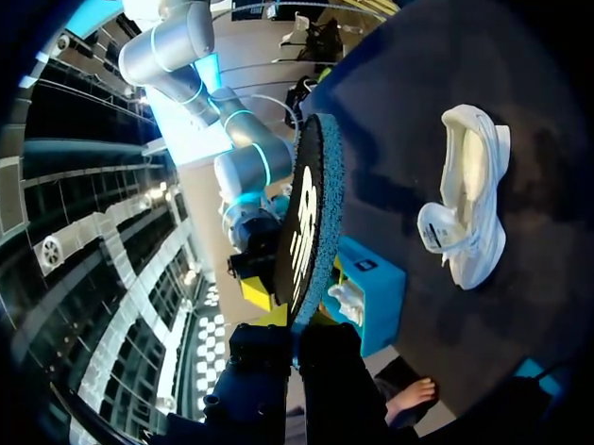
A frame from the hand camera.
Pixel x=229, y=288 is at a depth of 254 cm.
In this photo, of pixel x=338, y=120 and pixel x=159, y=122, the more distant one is pixel x=159, y=122.
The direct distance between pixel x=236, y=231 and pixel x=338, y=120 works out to 54 cm.
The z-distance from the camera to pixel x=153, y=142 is 443 cm.
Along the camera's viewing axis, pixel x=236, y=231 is 34 cm out.
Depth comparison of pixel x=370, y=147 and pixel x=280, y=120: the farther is pixel x=280, y=120.
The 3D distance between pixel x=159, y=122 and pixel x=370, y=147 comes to 174 cm.
